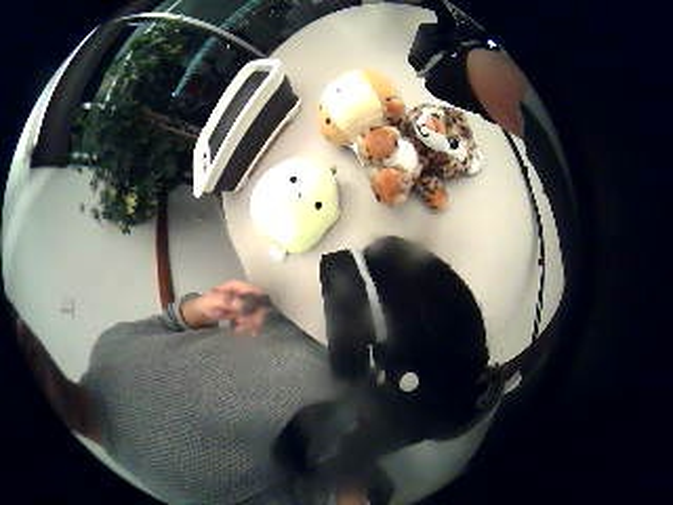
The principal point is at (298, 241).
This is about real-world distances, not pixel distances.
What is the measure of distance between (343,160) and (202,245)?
1.521 m

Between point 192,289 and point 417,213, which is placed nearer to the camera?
point 417,213

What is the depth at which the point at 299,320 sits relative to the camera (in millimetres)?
293

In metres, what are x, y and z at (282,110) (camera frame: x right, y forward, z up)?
(-0.034, 0.283, 0.277)

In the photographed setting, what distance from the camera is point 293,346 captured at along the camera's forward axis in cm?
27.0

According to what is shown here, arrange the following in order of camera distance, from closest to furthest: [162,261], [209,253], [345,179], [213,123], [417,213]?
[417,213]
[345,179]
[213,123]
[162,261]
[209,253]

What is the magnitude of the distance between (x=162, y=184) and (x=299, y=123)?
992 millimetres

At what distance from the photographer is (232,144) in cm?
28.5

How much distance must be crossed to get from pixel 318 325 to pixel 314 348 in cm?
5.7

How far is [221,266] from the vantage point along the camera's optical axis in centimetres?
138.1

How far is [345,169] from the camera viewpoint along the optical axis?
0.248 metres

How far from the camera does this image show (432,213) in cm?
16.5

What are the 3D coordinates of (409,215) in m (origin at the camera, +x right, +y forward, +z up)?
(0.143, 0.186, 0.034)

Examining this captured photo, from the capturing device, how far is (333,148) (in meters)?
0.265

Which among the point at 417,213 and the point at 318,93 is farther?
the point at 318,93

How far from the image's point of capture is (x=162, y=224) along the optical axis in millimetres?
1221

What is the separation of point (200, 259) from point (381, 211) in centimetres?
145.0

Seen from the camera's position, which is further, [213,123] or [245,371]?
[213,123]

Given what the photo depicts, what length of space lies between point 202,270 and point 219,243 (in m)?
0.404

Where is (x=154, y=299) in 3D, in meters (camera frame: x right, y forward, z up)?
(-0.931, 0.790, -0.378)

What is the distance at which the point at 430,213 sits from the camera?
0.167m

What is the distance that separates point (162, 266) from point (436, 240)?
144.8cm

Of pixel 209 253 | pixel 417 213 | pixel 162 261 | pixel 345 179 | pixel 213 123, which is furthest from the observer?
pixel 209 253
